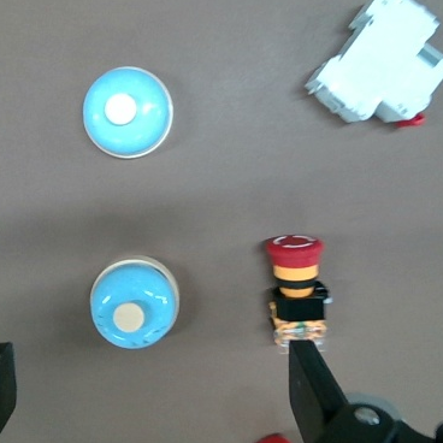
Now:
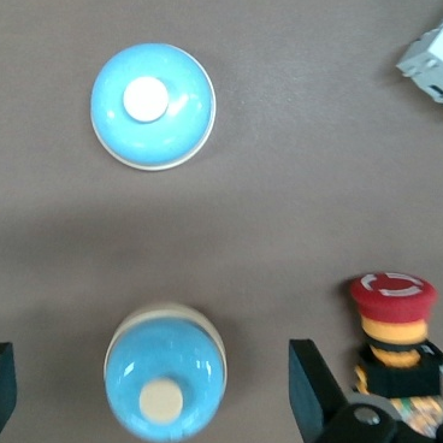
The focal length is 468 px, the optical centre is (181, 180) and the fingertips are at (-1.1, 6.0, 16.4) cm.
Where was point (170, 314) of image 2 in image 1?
[137, 261]
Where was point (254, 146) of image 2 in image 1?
[201, 142]
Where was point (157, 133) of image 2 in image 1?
[129, 132]
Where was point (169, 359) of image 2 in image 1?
[135, 290]
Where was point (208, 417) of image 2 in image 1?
[163, 331]
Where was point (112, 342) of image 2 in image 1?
[96, 281]
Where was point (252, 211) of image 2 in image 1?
[198, 189]
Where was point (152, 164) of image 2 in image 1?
[126, 154]
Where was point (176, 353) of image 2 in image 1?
[140, 286]
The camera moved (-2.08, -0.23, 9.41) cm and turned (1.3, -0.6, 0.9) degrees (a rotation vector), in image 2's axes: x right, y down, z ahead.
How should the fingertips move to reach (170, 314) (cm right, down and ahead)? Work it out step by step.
In image 1: (137, 261)
Lens distortion: small
Corrected for the turn = (137, 261) rotated by (-1.3, 0.6, -0.9) degrees = (143, 273)
Shift in y = 273 - 314 = -41 px
Pixels from centre = 273 - 180 = 93 px
Depth = (focal length * move down - pixels from centre * move ahead) / shift = (468 * (-0.23) - 93 * 9.41) / (-41) = (-107.64 - 875.13) / (-41) = -982.77 / (-41) = 24.0 cm
Right of the camera = (x - centre x) * depth / focal length = (170 - 181) * 24.0 / 468 = -0.6 cm
Down from the camera = (y - centre y) * depth / focal length = (314 - 180) * 24.0 / 468 = 6.9 cm
Offset = (right, down, depth) - fingertips = (-0.6, 6.9, 24.0) - (-1.1, 6.0, 16.4) = (0.5, 0.9, 7.6) cm
If I closed now, would that point be between the fingertips? no
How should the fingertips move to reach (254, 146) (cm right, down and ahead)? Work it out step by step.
In image 1: (201, 142)
Lens distortion: small
Corrected for the turn = (201, 142) rotated by (-1.3, 0.6, -0.9) degrees = (205, 152)
Shift in x = 205 - 254 = -49 px
Pixels from centre = 205 - 181 = 24 px
Depth = (focal length * move right - pixels from centre * move ahead) / shift = (468 * (-2.08) - 24 * 9.41) / (-49) = (-973.44 - 225.84) / (-49) = -1199.28 / (-49) = 24.5 cm
Right of the camera = (x - centre x) * depth / focal length = (254 - 181) * 24.5 / 468 = 3.8 cm
Down from the camera = (y - centre y) * depth / focal length = (146 - 180) * 24.5 / 468 = -1.8 cm
Offset = (right, down, depth) - fingertips = (3.8, -1.8, 24.5) - (-1.1, 6.0, 16.4) = (4.9, -7.8, 8.1) cm
If I closed now, would that point be between the fingertips? no
